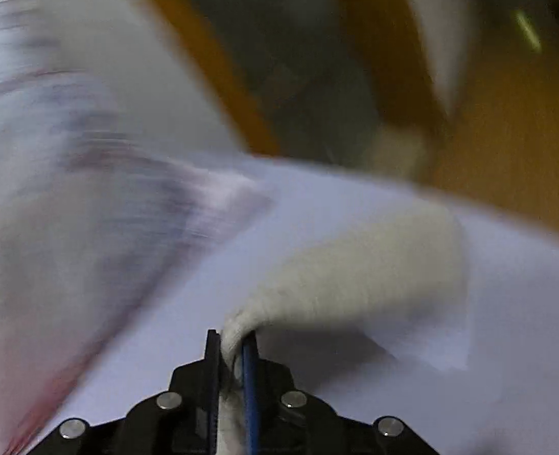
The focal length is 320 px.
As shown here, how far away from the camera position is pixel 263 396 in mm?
83

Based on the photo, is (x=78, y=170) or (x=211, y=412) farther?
(x=78, y=170)

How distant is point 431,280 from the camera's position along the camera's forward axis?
7.44 inches

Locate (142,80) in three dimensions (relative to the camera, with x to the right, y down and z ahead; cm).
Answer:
(-16.0, -18.8, 33.4)

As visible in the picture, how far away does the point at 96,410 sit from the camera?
0.750ft

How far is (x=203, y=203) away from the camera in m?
0.307

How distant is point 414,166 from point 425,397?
1.110m

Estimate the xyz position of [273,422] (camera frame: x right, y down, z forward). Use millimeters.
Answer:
(0, 51, 72)

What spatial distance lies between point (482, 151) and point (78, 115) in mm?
1281

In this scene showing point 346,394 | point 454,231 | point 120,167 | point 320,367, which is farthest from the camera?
point 120,167

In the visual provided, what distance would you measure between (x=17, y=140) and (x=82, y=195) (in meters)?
0.080

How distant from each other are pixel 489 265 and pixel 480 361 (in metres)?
0.071

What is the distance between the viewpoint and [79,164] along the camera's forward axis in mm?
221

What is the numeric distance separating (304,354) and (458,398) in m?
0.109

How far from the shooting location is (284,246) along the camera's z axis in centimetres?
28.5

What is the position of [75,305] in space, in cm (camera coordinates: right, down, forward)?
(-18.4, 6.8, 23.6)

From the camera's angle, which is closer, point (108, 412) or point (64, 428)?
point (64, 428)

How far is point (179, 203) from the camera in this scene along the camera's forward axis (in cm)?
28.9

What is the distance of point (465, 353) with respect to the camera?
156mm

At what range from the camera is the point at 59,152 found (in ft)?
0.686

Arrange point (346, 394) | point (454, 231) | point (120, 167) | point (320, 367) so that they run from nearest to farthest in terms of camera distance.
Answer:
point (346, 394) < point (320, 367) < point (454, 231) < point (120, 167)

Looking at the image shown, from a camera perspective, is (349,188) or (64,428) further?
(349,188)

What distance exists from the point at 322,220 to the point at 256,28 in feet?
4.410
